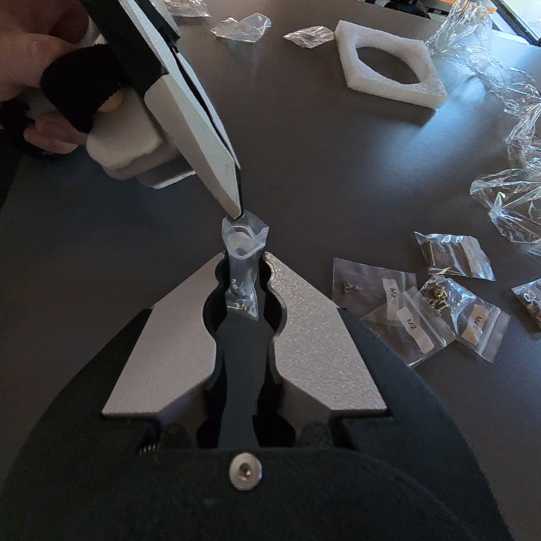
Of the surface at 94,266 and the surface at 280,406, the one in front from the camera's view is the surface at 280,406.
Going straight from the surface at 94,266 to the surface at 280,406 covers 13.8 cm.
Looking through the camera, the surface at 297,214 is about 21.1 cm away.
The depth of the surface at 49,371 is 12.5 cm.
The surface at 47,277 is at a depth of 14.4 cm.
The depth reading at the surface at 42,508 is 4.5 cm.
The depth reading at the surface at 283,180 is 22.4 cm.
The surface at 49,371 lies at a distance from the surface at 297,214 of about 17.7 cm.
